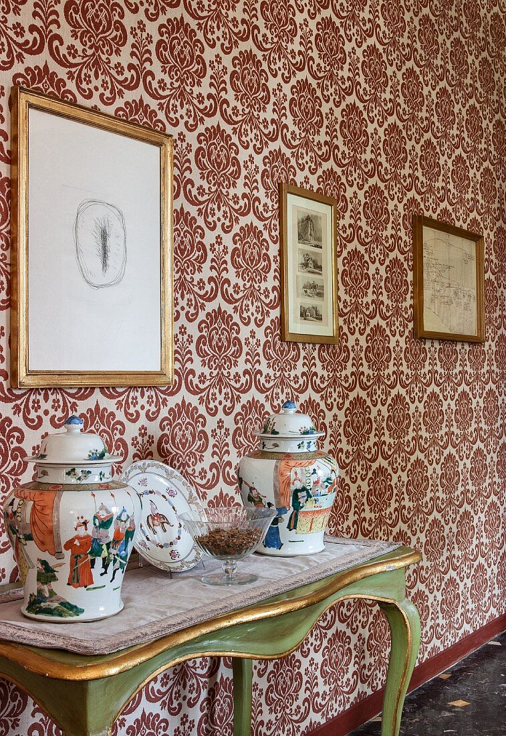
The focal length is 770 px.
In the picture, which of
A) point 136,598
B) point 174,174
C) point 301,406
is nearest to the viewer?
point 136,598

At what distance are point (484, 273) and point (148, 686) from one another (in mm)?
2730

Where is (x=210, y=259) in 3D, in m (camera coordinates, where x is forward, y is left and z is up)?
(2.27, 0.12, 0.32)

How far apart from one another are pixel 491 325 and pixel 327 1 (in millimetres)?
1908

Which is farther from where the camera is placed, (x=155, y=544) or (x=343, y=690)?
(x=343, y=690)

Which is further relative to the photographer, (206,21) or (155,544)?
(206,21)

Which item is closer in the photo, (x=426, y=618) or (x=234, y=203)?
(x=234, y=203)

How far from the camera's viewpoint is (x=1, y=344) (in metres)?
1.70

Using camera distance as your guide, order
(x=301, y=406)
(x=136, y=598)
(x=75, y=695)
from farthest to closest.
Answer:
(x=301, y=406)
(x=136, y=598)
(x=75, y=695)

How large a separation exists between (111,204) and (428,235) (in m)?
1.85

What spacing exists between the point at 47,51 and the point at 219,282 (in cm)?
79

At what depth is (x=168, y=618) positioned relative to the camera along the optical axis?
141 cm

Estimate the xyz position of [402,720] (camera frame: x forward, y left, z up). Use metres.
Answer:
(2.89, -0.56, -1.33)

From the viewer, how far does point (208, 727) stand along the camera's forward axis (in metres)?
2.19

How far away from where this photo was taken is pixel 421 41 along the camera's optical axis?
341cm

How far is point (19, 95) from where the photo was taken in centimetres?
173

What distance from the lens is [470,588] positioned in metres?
3.73

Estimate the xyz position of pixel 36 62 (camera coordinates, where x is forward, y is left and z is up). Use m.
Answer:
(1.79, 0.51, 0.71)

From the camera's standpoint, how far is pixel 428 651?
3334 mm

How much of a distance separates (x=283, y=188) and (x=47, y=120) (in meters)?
0.95

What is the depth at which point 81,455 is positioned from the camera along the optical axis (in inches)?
56.6

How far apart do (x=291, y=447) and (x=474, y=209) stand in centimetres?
236

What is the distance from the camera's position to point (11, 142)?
1729mm
